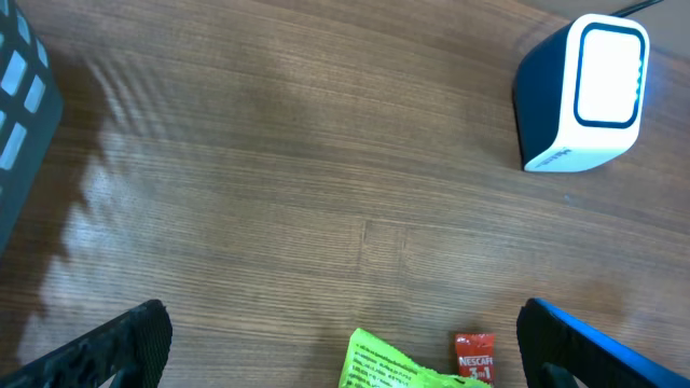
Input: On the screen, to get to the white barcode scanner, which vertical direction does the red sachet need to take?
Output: Up.
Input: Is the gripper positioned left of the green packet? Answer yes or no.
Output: Yes.
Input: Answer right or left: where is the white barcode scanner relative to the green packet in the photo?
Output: Right.
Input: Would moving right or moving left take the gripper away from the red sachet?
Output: Left.
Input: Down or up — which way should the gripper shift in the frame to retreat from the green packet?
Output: Up.
